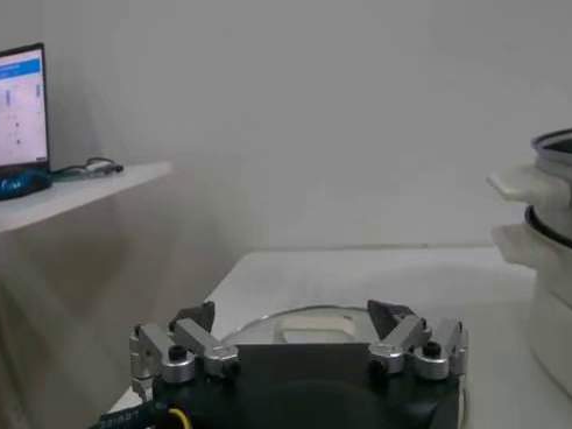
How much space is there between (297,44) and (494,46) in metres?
0.32

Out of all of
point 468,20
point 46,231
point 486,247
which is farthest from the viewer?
point 46,231

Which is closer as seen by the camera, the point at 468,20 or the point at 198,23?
the point at 468,20

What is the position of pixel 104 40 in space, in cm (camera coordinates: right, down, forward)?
(-36.6, -35.0, 75.5)

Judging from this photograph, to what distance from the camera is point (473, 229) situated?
2.293 feet

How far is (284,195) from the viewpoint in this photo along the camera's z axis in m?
0.76

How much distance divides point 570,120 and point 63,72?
953 mm

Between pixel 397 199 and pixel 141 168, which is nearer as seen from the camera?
pixel 141 168

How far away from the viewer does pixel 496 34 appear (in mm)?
608

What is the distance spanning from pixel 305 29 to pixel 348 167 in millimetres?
252

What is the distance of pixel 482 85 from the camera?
632 millimetres

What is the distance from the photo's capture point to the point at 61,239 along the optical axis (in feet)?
2.99

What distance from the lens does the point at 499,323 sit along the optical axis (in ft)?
1.53

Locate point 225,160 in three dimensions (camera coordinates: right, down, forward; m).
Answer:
(-0.122, -0.108, 0.766)

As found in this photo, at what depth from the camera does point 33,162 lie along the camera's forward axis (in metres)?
0.72

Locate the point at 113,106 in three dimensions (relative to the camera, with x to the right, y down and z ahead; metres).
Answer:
(-0.363, -0.226, 0.790)

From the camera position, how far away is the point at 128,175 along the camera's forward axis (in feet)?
1.96

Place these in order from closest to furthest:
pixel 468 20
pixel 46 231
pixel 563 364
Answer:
pixel 563 364, pixel 468 20, pixel 46 231

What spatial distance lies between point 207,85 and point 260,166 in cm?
18.4

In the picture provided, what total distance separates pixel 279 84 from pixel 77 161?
0.49m

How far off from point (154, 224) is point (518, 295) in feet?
2.27

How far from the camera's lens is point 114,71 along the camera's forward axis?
0.77 m

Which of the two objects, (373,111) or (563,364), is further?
(373,111)
